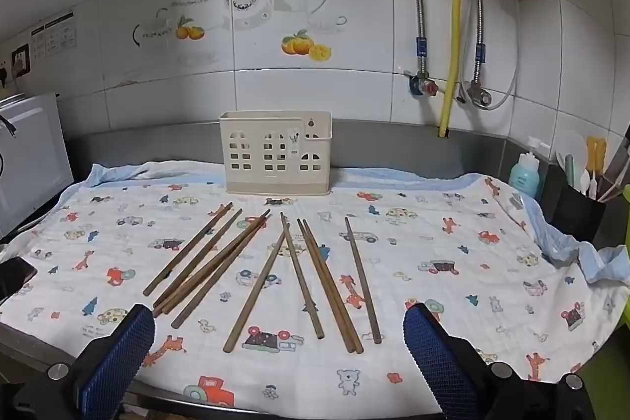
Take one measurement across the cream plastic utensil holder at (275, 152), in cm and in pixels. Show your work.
Real size ≈ 18.8 cm
Opposite edges: (224, 153), (330, 153)
Apparent size = 330 - 224 = 106 px
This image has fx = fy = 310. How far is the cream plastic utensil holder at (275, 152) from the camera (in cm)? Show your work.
Depth = focal length * real size / apparent size = 310 * 18.8 / 106 = 55.0 cm
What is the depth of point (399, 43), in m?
0.520
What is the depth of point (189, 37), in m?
0.549
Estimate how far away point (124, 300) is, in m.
0.327
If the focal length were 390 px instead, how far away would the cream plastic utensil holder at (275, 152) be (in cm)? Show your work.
Depth = focal length * real size / apparent size = 390 * 18.8 / 106 = 69.2 cm
